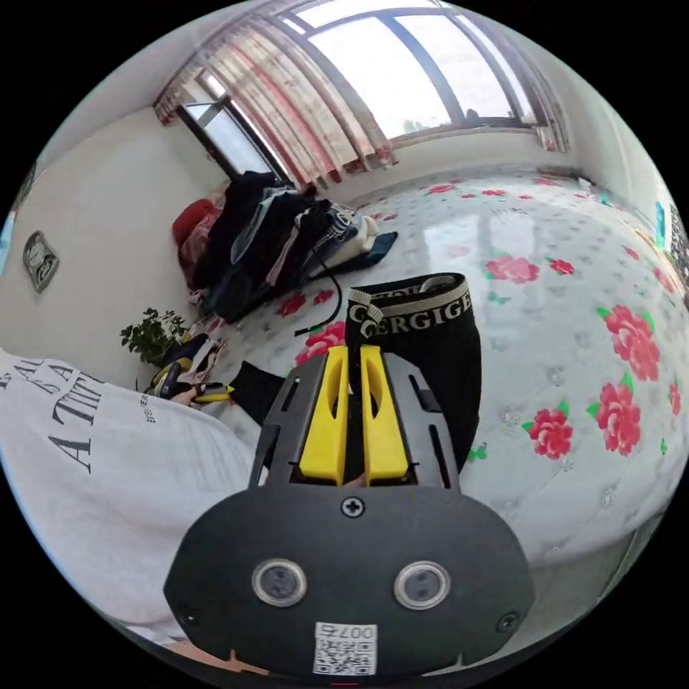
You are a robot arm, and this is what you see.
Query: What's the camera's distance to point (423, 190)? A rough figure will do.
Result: about 115 cm
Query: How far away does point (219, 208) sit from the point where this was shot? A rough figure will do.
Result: about 123 cm
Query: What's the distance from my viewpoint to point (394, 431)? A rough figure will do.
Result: about 7 cm
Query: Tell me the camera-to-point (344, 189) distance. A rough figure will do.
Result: about 151 cm
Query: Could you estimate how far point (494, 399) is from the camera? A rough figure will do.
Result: about 28 cm
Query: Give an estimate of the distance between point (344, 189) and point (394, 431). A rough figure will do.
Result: about 209 cm
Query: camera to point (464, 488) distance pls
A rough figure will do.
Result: about 22 cm
